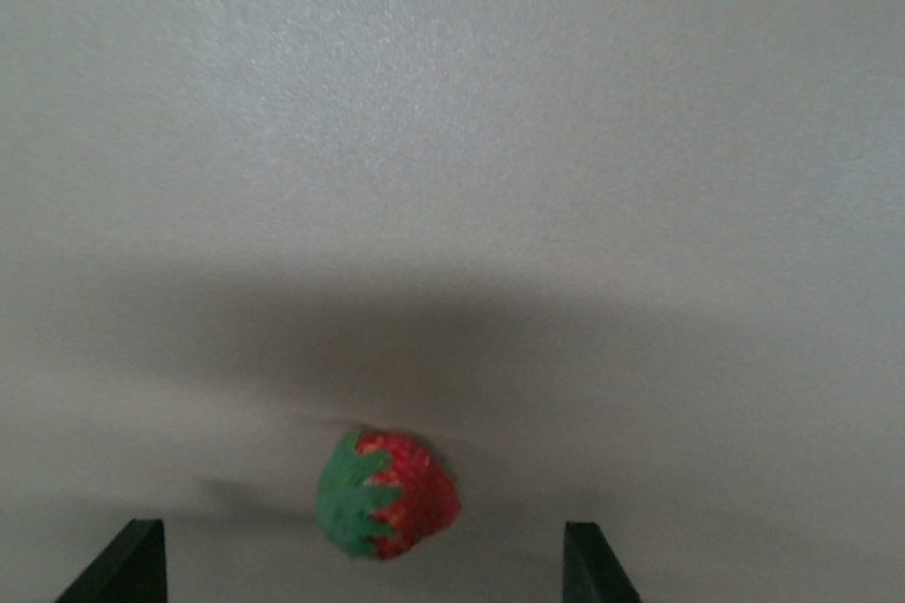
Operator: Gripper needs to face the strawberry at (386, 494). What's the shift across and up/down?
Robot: The horizontal and vertical correction to target the strawberry at (386, 494) is 0.5 cm right and 1.1 cm up.
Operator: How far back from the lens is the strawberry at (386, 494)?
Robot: The picture puts the strawberry at (386, 494) at a depth of 16.3 cm.
